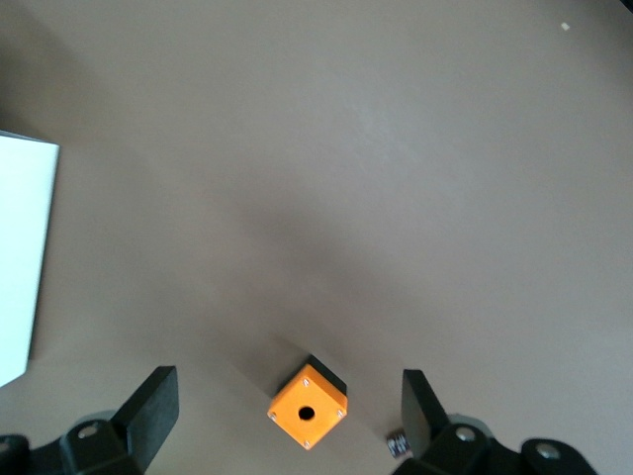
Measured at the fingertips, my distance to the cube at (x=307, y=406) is 36.6 cm.
